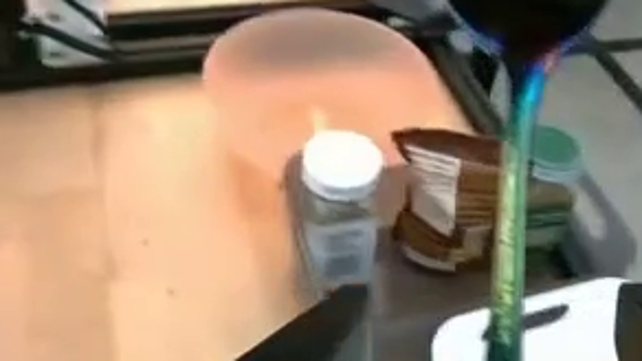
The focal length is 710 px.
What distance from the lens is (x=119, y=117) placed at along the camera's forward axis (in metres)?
0.589

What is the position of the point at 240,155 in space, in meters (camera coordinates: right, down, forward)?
(-0.059, -0.019, 0.565)

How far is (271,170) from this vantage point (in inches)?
21.22

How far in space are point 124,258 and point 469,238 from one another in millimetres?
228

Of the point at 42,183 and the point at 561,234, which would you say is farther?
the point at 42,183

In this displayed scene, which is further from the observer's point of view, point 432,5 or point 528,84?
point 432,5

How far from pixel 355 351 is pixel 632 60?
7.855 feet

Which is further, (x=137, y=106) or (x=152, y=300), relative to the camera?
(x=137, y=106)

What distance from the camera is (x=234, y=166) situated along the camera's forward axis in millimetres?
558

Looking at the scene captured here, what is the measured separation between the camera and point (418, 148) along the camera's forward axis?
16.75 inches

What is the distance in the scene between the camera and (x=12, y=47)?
0.593 m

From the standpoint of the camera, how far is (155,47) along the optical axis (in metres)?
0.632

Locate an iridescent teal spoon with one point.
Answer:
(502, 230)

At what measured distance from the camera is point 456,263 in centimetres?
47.2

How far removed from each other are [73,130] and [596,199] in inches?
15.44

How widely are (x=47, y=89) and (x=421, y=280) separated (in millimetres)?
344

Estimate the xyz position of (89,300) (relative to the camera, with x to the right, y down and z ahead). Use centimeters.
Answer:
(-14.2, 7.5, 46.7)

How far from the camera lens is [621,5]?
2.468m
